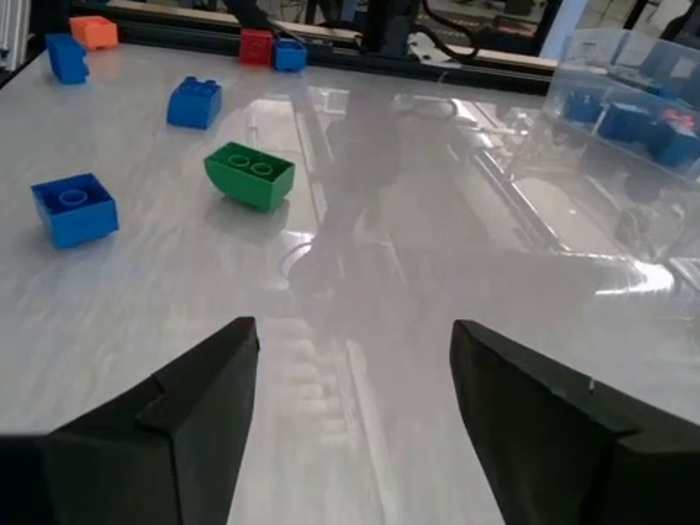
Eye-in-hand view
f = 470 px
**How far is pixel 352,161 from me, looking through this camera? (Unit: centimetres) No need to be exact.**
37 centimeters

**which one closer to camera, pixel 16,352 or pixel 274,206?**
pixel 16,352

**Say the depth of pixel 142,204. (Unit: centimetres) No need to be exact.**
27 centimeters

